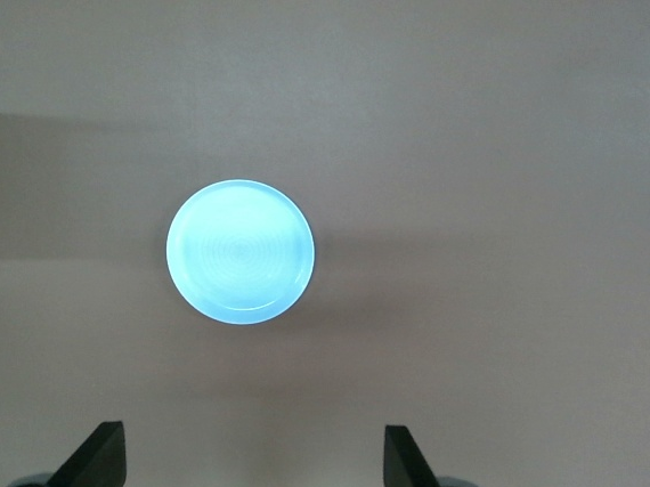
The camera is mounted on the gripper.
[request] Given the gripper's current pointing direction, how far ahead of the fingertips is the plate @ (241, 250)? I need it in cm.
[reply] about 41.5 centimetres
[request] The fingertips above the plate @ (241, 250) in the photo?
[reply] no
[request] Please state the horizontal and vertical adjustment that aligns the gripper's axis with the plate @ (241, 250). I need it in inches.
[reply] 1.8 inches left, 1.8 inches up
